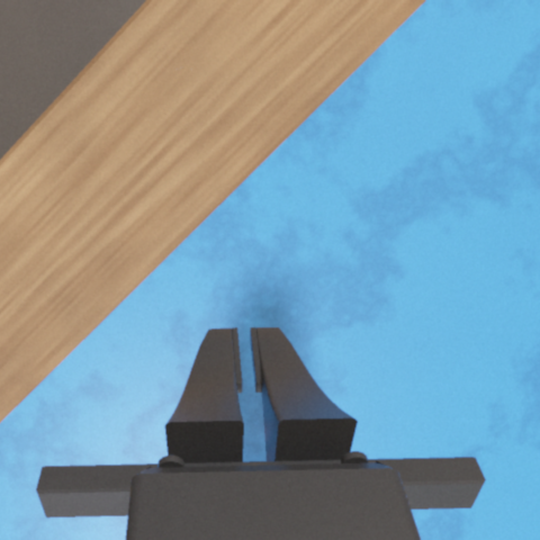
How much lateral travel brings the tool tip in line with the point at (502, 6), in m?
The horizontal offset in the image from the tool tip to the point at (502, 6) is 0.120 metres right.
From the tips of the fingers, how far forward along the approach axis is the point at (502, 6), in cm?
Ignoring sideways offset, the point at (502, 6) is ahead of the fingertips along the gripper's axis by 15.0 centimetres.
